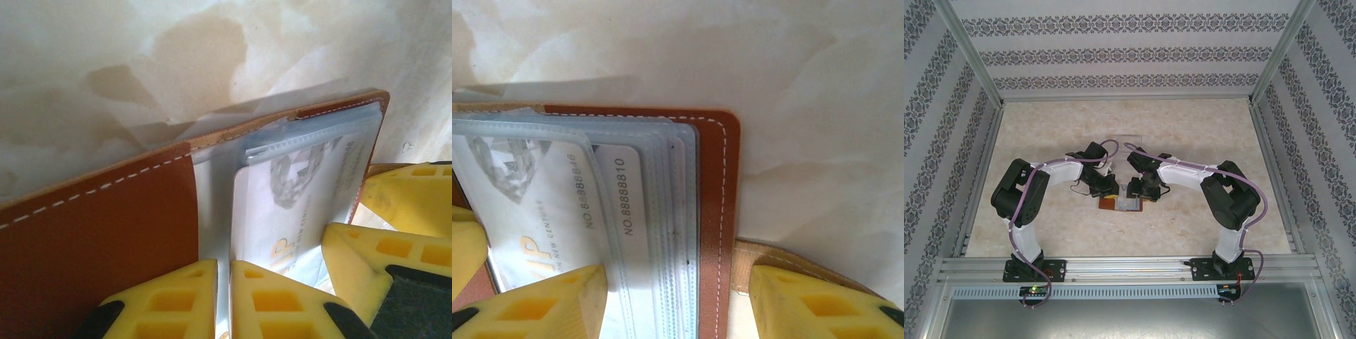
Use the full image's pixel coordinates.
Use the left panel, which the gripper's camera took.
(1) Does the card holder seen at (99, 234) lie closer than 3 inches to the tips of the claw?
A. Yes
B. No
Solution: A.
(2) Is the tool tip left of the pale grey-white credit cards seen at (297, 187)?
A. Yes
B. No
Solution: A.
